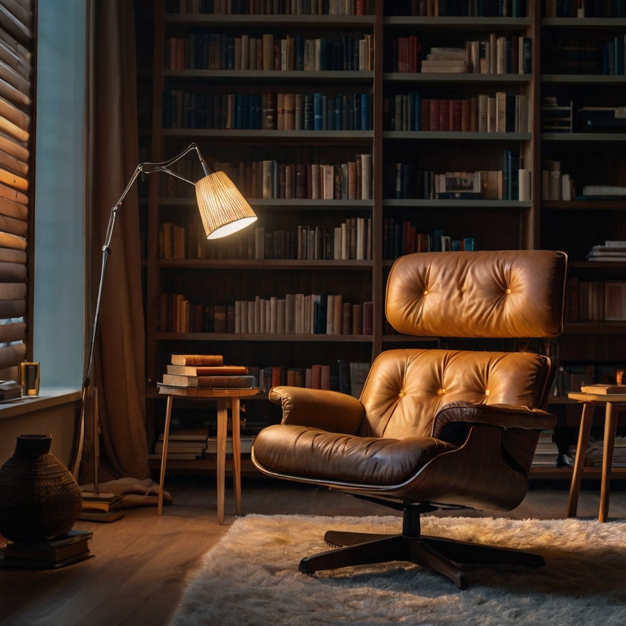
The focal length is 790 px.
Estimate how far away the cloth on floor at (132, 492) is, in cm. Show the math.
Opposite edges: (81, 486), (171, 500)
True span ≈ 39.4 cm
Apparent span = √((171 - 81)² + (500 - 486)²) = 91 px
Distance = focal length × true span / apparent span = 790 × 39.4 / 91 = 342.0 cm
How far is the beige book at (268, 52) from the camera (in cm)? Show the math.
Opposite edges: (268, 34), (268, 70)
True span ≈ 17.9 cm
Apparent span = 70 - 34 = 36 px
Distance = focal length × true span / apparent span = 790 × 17.9 / 36 = 392.8 cm
